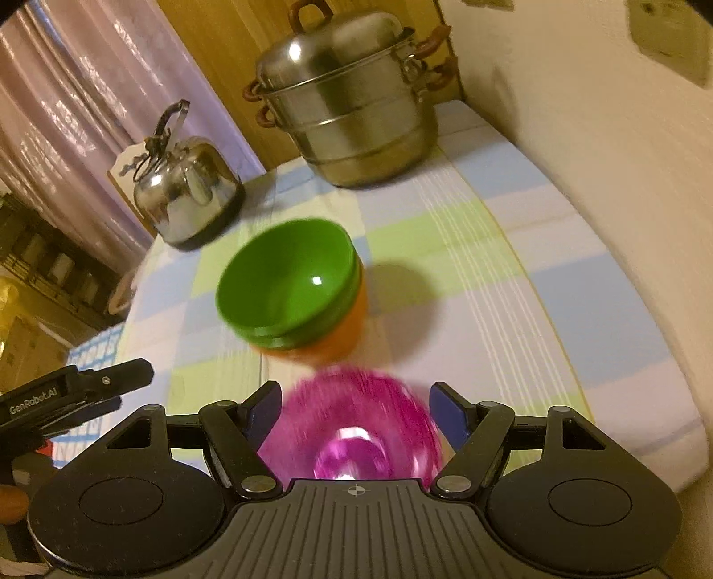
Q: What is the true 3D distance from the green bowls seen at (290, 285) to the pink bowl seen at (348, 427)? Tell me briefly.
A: Looks like 180 millimetres.
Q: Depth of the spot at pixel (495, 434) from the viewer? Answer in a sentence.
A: I'd estimate 75 millimetres.
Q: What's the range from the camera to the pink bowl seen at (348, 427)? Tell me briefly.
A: About 311 millimetres from the camera.
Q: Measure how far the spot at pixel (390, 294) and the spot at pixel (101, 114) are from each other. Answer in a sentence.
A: The distance is about 1769 millimetres.
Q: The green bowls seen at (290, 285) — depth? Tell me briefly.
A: Roughly 393 millimetres from the viewpoint.
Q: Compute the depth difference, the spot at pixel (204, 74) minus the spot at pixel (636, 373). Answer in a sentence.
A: I'd say 296 millimetres.
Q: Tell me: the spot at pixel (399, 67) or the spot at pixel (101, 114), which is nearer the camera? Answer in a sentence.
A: The spot at pixel (399, 67) is closest.
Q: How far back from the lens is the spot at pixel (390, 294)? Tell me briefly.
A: 402 millimetres from the camera.
